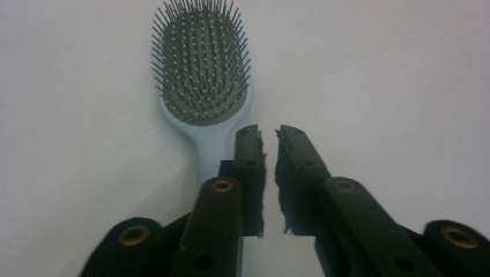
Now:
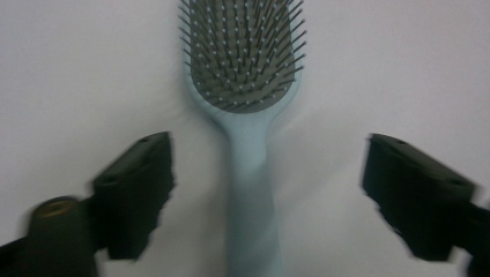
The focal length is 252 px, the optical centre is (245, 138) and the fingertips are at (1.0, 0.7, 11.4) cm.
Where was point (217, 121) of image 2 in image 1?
[186, 135]
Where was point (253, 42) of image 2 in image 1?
[208, 68]
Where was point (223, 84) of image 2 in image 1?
[188, 104]
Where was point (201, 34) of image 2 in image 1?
[168, 65]
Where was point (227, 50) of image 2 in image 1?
[188, 75]
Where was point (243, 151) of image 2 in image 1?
[207, 156]
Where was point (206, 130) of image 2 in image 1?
[178, 146]
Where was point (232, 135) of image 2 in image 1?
[198, 144]
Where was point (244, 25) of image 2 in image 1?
[201, 57]
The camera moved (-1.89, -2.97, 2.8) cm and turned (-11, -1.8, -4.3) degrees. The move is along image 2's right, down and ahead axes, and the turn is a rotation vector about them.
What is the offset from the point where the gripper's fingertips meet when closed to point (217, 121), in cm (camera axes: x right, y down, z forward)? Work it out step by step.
In image 1: (186, 135)
Lens distortion: small
Without the rotation = (186, 135) rotated by (11, 1.8, 4.3) degrees = (195, 82)
Shift in y = 82 - 121 = -39 px
Pixels from centre = 82 - 138 = -56 px
Depth = (focal length · move down - pixels from centre · move ahead) / shift = (252 · (-2.97) - (-56) · 2.8) / (-39) = (-748.44 - (-156.8)) / (-39) = -591.64 / (-39) = 15.2 cm
Right of the camera = (x - centre x) · depth / focal length = (217 - 245) · 15.2 / 252 = -1.7 cm
Down from the camera = (y - centre y) · depth / focal length = (121 - 138) · 15.2 / 252 = -1.0 cm
Offset = (right, down, depth) - fingertips = (-1.7, -1.0, 15.2) - (1.0, 0.7, 11.4) = (-2.7, -1.7, 3.8) cm
Would closing now pinch that exact spot? no
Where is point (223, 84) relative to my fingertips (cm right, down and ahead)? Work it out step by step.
In image 1: (188, 104)
Lens distortion: small
Without the rotation = (188, 104) rotated by (11, 1.8, 4.3) degrees = (198, 49)
Shift in y = 49 - 84 = -35 px
Pixels from centre = 49 - 138 = -89 px
Depth = (focal length · move down - pixels from centre · move ahead) / shift = (252 · (-2.97) - (-89) · 2.8) / (-35) = (-748.44 - (-249.2)) / (-35) = -499.24 / (-35) = 14.3 cm
Right of the camera = (x - centre x) · depth / focal length = (223 - 245) · 14.3 / 252 = -1.2 cm
Down from the camera = (y - centre y) · depth / focal length = (84 - 138) · 14.3 / 252 = -3.1 cm
Offset = (right, down, depth) - fingertips = (-1.2, -3.1, 14.3) - (1.0, 0.7, 11.4) = (-2.2, -3.8, 2.9) cm
Would closing now pinch that exact spot? no
